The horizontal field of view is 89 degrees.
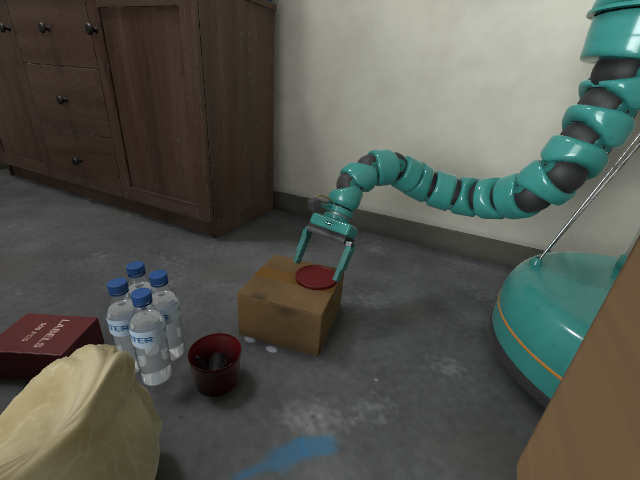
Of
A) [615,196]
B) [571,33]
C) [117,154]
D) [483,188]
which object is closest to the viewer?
[483,188]

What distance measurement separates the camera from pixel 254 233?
1.298m

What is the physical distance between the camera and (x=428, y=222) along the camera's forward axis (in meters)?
1.265

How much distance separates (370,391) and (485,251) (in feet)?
2.568

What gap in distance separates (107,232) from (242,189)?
0.517m

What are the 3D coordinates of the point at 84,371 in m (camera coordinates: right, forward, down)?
(-0.260, 0.363, 0.145)

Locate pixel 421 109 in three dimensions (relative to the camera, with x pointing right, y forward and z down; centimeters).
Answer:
(35.0, 113.3, -44.9)

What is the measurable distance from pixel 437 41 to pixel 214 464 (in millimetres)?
1237

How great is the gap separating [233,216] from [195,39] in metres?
0.597

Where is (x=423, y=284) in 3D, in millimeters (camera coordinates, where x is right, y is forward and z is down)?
(329, 1044, 141)

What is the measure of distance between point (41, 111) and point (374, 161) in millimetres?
1474

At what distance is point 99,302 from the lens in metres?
0.855

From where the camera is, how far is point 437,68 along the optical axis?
42.06 inches

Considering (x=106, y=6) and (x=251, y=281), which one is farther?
(x=106, y=6)

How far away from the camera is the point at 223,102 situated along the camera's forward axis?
1.095 meters

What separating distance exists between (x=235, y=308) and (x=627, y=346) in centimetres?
88.9

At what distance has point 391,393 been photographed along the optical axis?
0.663 meters

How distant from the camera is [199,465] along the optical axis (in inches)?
20.34

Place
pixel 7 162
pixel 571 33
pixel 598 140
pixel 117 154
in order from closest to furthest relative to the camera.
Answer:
pixel 598 140 → pixel 571 33 → pixel 117 154 → pixel 7 162

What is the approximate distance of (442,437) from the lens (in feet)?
1.924

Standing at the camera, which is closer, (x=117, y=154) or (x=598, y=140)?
(x=598, y=140)

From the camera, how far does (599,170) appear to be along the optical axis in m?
0.628

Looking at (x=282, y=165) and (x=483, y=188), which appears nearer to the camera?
(x=483, y=188)
